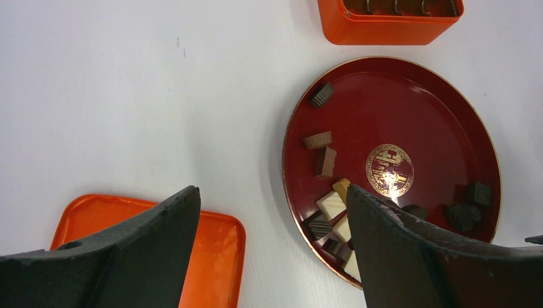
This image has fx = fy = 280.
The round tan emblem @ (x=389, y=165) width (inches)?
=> That'd be about 3 in.
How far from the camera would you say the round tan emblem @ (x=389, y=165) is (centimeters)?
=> The depth is 36 cm.
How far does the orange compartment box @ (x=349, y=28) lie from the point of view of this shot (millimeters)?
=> The camera is 358 mm from the orange compartment box @ (x=349, y=28).
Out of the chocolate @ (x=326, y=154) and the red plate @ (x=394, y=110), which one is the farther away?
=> Looks like the red plate.
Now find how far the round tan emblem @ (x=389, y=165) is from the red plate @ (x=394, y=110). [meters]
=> About 0.08 m, straight-line.
